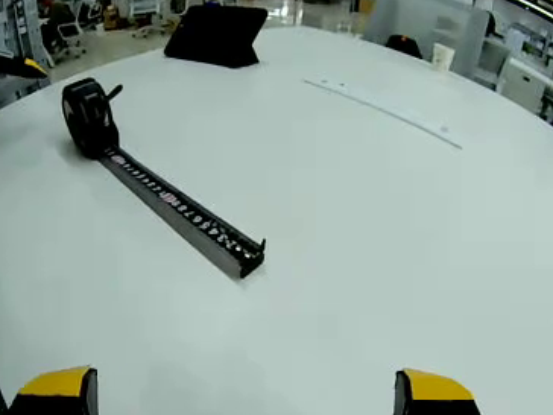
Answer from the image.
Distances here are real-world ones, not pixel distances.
measured distance pixel (43, 190) to pixel (125, 353): 206mm
pixel (125, 353) depth: 171mm
lens-to-pixel (410, 172) distance: 348mm
closest to lens, pixel (23, 41) or pixel (424, 225): pixel (424, 225)
depth reading for pixel (173, 303): 203mm
pixel (43, 190)/pixel (377, 350) farther from lens: pixel (43, 190)
dist pixel (424, 225) to pixel (410, 172): 86mm
pixel (377, 350) to pixel (23, 41) dist: 1360mm
